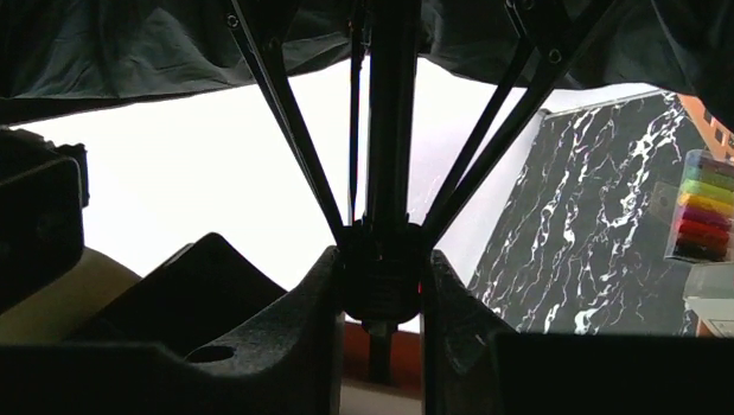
**For this image, determine the depth of the point at (158, 164). [centimeters]**
72.1

**What's farther from the viewpoint: the point at (506, 263) or the point at (382, 265)?**
point at (506, 263)

**Work out how far the point at (382, 265) is from the point at (329, 384). [centimeters]**
3.5

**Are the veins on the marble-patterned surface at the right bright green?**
No, the veins are white.

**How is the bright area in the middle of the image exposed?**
It is overexposed.

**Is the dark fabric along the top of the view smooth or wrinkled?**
The dark fabric is wrinkled and hangs in loose folds.

